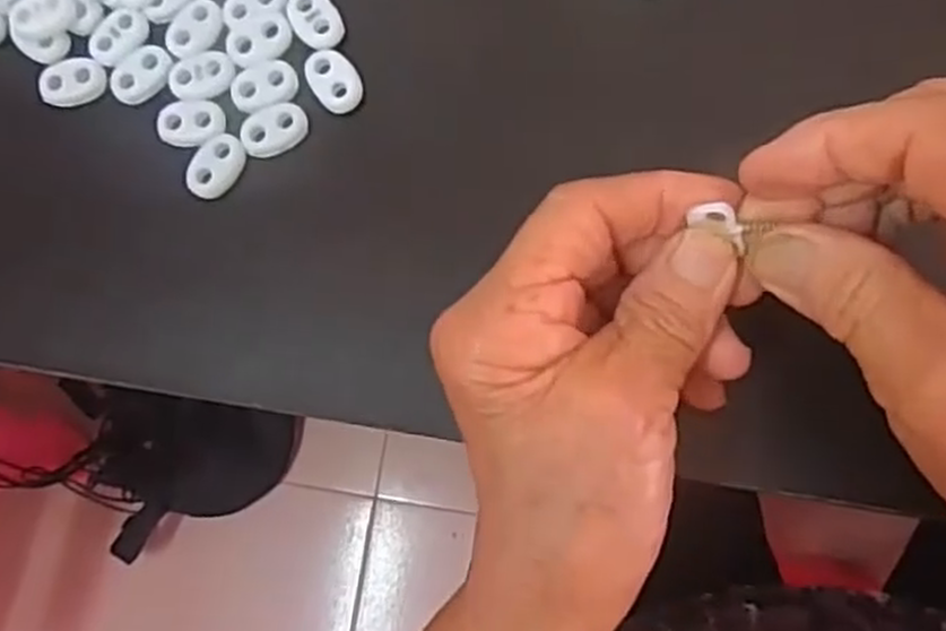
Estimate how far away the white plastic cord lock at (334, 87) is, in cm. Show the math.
Edge pixels: (334, 50), (334, 115)
Real size: about 2.1 cm
Size in the image = 115 - 50 = 65 px
Focal length: about 890 px
Depth = focal length * real size / size in the image = 890 * 2.1 / 65 = 28.8 cm
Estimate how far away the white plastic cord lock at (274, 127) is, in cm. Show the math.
Edge pixels: (241, 143), (307, 116)
Real size: about 2.3 cm
Size in the image = sqrt((307 - 241)^2 + (143 - 116)^2) = 71 px
Depth = focal length * real size / size in the image = 890 * 2.3 / 71 = 28.8 cm
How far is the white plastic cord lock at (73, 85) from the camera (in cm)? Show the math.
Edge pixels: (38, 83), (107, 83)
Real size: about 2.3 cm
Size in the image = 107 - 38 = 69 px
Depth = focal length * real size / size in the image = 890 * 2.3 / 69 = 29.7 cm
